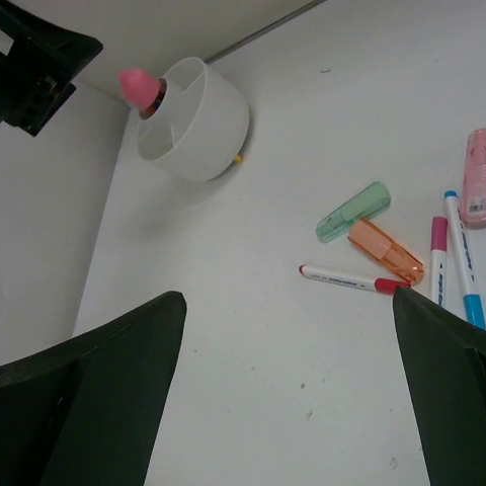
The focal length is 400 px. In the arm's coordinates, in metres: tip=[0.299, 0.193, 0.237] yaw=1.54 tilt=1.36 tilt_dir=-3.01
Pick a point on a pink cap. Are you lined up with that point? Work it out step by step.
Pink cap: pixel (140, 86)
Spot straight below the gripper: (468, 362)
Offset right in the image ~ -0.260 m
Offset up in the image ~ 0.312 m
Image right, in the arm's axes = (cos(yaw), sin(yaw)) = (cos(1.54), sin(1.54)) = (0.031, 1.000)
Image up, in the arm's axes = (-sin(yaw), cos(yaw)) = (-1.000, 0.031)
Move = offset right * image right + offset up * image up = -0.260 * (0.031, 1.000) + 0.312 * (-1.000, 0.031) = (-0.320, -0.250) m
Target = tip + move = (0.299, 0.193) + (-0.320, -0.250) = (-0.021, -0.057) m
Distance to move = sqrt((-0.320)**2 + (-0.250)**2) = 0.406 m
Lined up (within 0.02 m)? 0.406 >= 0.02, so no
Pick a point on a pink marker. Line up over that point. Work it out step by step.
Pink marker: pixel (479, 184)
Spot straight below the gripper: (468, 362)
Offset right in the image ~ 0.038 m
Offset up in the image ~ 0.135 m
Image right, in the arm's axes = (cos(yaw), sin(yaw)) = (cos(1.54), sin(1.54)) = (0.031, 1.000)
Image up, in the arm's axes = (-sin(yaw), cos(yaw)) = (-1.000, 0.031)
Move = offset right * image right + offset up * image up = 0.038 * (0.031, 1.000) + 0.135 * (-1.000, 0.031) = (-0.134, 0.042) m
Target = tip + move = (0.299, 0.193) + (-0.134, 0.042) = (0.165, 0.235) m
Distance to move = sqrt((-0.134)**2 + 0.042**2) = 0.140 m
Lined up already (within 0.02 m)? 0.140 >= 0.02, so no
